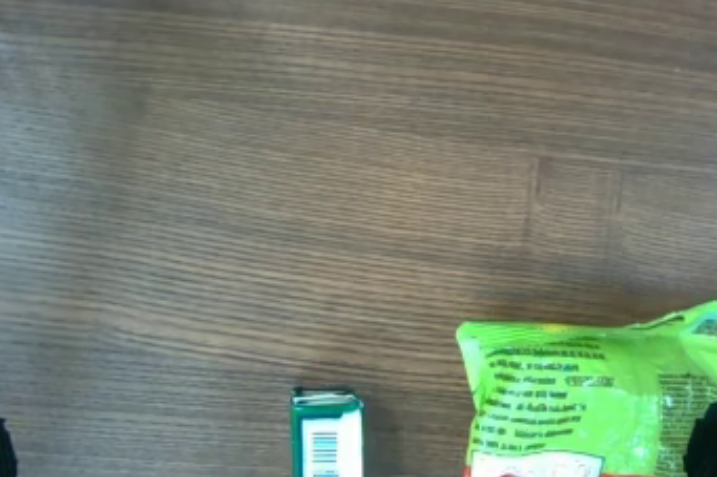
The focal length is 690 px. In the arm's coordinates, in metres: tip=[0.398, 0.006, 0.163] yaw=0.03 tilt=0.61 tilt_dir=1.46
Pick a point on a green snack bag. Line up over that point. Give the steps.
Green snack bag: pixel (593, 396)
Spot straight below the gripper: (309, 350)
Gap right in the image: about 0.100 m
Gap up in the image: about -0.014 m
Image right, in the arm's axes = (cos(yaw), sin(yaw)) = (cos(0.03), sin(0.03)) = (1.000, 0.030)
Image up, in the arm's axes = (-sin(yaw), cos(yaw)) = (-0.030, 1.000)
Move = gap right * image right + gap up * image up = 0.100 * (1.000, 0.030) + (-0.014) * (-0.030, 1.000) = (0.100, -0.011) m
Target = tip + move = (0.398, 0.006) + (0.100, -0.011) = (0.498, -0.005) m
Length of the move = sqrt(0.100^2 + (-0.011)^2) = 0.101 m
Already lined up (within 0.02 m)? 0.101 >= 0.02, so no
